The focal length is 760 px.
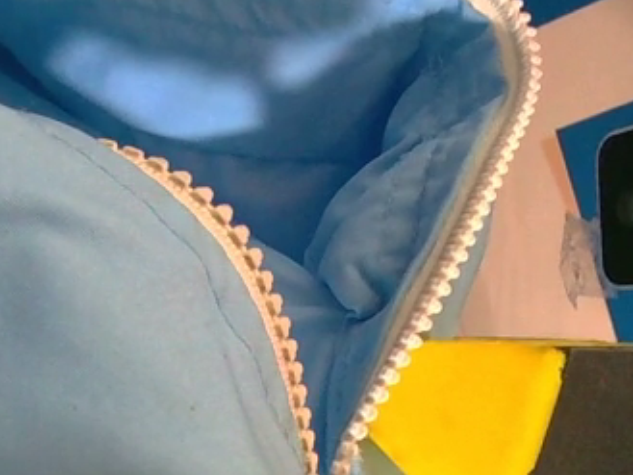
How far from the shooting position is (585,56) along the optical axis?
30.62 inches

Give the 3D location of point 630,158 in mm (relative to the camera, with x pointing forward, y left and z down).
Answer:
(199, -80, -20)

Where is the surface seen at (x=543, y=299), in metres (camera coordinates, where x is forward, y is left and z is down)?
(0.749, -0.223, 0.062)

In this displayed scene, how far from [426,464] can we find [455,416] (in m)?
0.010

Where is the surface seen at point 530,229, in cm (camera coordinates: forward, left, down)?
(76.8, -21.3, -0.6)

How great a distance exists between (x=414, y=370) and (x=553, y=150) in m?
0.676

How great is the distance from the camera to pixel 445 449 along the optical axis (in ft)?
0.445

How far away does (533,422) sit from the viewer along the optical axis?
0.437 ft

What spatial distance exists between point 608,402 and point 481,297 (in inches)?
25.54

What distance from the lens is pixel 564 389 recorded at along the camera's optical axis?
13.6 centimetres

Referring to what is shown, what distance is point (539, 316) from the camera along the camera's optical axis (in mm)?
748

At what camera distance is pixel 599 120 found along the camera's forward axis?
760 mm

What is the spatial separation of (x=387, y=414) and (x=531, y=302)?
64.4 centimetres

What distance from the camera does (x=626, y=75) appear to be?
0.757 metres

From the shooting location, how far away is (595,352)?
0.139 m

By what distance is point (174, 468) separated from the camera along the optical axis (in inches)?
3.19
